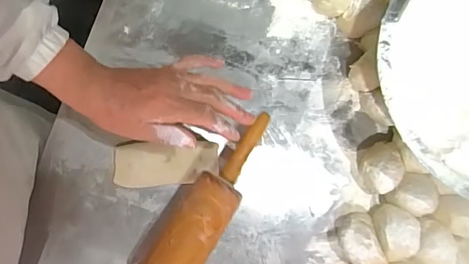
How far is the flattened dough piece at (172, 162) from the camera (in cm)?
50.2
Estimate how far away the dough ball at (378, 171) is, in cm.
49.1
